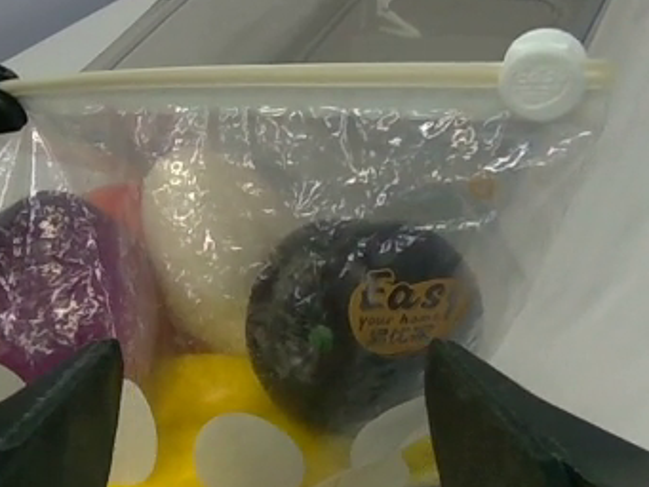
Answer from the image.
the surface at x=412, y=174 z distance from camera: 17.4 cm
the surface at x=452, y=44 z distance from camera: 60.8 cm
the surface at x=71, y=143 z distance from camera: 20.5 cm
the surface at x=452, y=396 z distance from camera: 13.1 cm
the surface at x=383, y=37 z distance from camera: 63.2 cm
